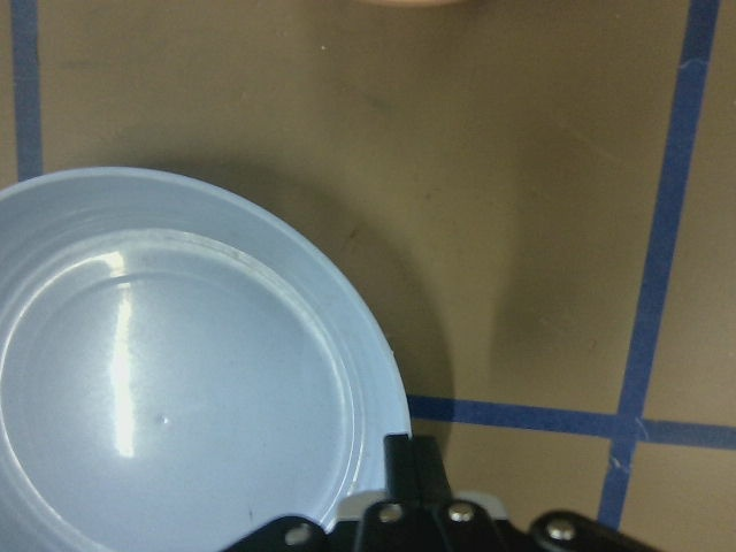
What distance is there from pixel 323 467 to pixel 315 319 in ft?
0.20

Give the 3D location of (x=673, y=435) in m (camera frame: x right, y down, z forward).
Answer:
(0.119, 0.062, 0.209)

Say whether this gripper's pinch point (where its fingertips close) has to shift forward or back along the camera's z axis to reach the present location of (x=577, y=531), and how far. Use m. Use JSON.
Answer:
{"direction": "back", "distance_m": 0.057}

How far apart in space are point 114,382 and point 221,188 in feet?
0.29

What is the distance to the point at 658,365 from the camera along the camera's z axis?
0.669 ft

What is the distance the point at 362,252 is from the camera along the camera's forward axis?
20.2 centimetres

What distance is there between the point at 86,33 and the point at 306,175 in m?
0.09

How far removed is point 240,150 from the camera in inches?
7.76

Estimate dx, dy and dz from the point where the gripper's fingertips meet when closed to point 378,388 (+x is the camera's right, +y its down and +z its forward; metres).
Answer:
(-0.009, -0.016, 0.039)

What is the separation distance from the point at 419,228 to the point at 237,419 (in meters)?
0.10

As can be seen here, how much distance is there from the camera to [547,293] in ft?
0.66

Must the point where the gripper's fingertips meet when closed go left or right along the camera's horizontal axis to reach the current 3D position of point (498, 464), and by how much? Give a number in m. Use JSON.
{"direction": "right", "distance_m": 0.040}

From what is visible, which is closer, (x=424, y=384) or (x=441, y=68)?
(x=441, y=68)

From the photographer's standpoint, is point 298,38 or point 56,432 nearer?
point 298,38

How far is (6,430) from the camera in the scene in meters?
0.21

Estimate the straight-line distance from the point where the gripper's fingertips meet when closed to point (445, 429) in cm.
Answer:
5.6

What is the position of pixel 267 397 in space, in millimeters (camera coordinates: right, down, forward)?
(-40, 48, 210)

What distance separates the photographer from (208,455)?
217mm

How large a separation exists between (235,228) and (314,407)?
0.08m

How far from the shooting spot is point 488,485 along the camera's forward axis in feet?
0.71

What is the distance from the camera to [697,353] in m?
0.20

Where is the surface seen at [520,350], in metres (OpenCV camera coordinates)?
(0.058, 0.028, 0.206)

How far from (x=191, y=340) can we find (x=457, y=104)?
0.437ft

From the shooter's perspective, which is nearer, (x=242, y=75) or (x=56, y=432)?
(x=242, y=75)

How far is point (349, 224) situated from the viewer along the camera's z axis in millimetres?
200
